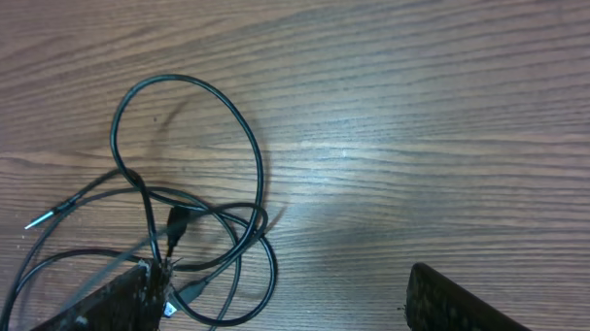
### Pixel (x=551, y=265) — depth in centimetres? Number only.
23.7

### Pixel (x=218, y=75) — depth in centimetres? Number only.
28.6

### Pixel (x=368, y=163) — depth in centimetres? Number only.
26.1

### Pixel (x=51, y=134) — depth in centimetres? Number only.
30.9

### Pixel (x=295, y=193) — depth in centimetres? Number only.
26.9

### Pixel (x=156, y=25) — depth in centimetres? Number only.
29.9

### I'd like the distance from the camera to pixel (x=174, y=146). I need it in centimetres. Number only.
28.8

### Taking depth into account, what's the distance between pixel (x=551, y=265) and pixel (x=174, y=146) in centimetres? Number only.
32.0

